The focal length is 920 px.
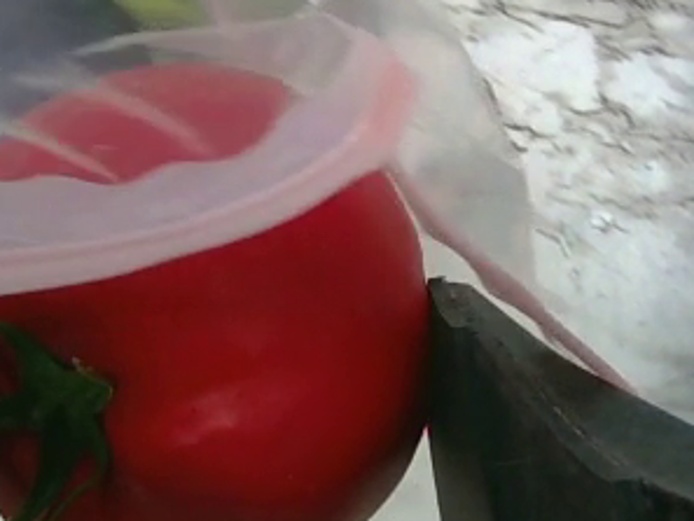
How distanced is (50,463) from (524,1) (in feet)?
0.852

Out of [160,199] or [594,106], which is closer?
[160,199]

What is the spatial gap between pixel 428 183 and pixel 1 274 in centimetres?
24.7

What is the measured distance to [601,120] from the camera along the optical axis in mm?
324

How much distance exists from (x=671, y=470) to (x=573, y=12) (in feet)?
0.886

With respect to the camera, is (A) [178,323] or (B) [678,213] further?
(B) [678,213]

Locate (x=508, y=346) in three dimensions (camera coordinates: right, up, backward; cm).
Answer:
(1.9, -1.0, -11.5)

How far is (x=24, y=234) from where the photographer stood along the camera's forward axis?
0.096 metres

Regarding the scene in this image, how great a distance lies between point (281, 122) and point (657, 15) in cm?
24.0

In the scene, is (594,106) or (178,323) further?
(594,106)

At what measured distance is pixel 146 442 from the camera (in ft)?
0.366

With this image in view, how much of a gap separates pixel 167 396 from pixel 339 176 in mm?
34

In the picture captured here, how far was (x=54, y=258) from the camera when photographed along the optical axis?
94 millimetres

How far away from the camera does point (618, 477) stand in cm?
7.5

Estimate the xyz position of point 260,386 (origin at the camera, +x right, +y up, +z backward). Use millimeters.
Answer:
(-11, -15, -112)

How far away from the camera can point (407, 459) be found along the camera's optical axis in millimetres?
132

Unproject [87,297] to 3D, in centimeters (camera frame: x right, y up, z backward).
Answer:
(-3.3, -0.5, -11.3)

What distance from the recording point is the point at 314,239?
119mm

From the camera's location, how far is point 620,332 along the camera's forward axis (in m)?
0.329

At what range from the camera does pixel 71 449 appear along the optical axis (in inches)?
4.45

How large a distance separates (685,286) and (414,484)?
0.117m
